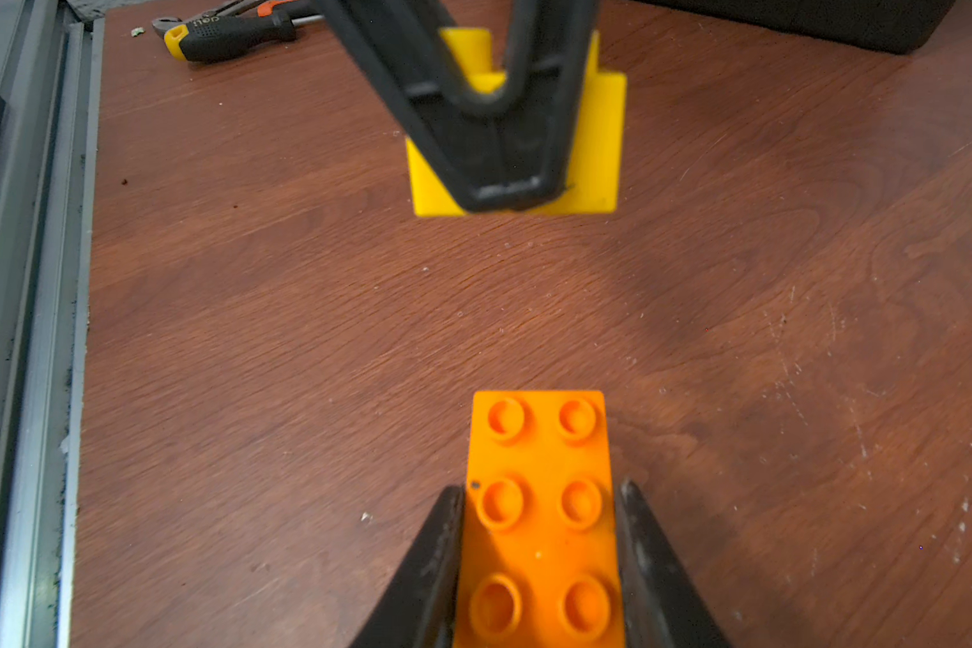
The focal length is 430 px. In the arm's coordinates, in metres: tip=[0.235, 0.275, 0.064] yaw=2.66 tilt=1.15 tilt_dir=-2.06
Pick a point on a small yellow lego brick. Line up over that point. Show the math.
Small yellow lego brick: at (537, 602)
Going straight down, the gripper lands at: (547, 511)
Error right in the image ≈ -0.001 m
Error up in the image ≈ -0.017 m
Image right, in the arm's axes = (cos(yaw), sin(yaw)) = (cos(2.66), sin(2.66)) = (-0.886, 0.463)
Image up, in the arm's axes = (-sin(yaw), cos(yaw)) = (-0.463, -0.886)
Move = error right × image right + error up × image up = -0.001 × (-0.886, 0.463) + (-0.017) × (-0.463, -0.886) = (0.009, 0.015) m
Goal = tip + move = (0.235, 0.275) + (0.009, 0.015) = (0.244, 0.290) m
Length of the move = √(0.009² + 0.015²) = 0.017 m
Lined up already (within 0.02 m)? 0.017 < 0.02, so yes
